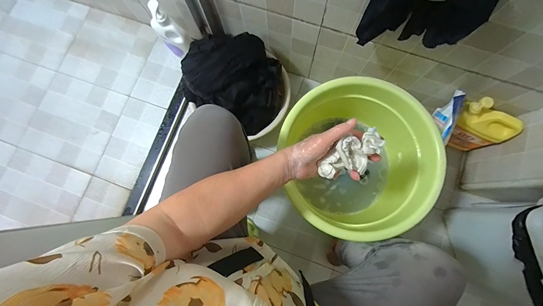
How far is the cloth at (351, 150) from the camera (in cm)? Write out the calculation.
Endpoints: (375, 127), (327, 179)
Actual size ≈ 11.2 cm
Apparent size = √((375 − 327)² + (179 − 127)²) = 71 px
Focal length ≈ 250 px
Depth = focal length × actual size ÷ apparent size = 250 × 11.2 ÷ 71 = 39.4 cm
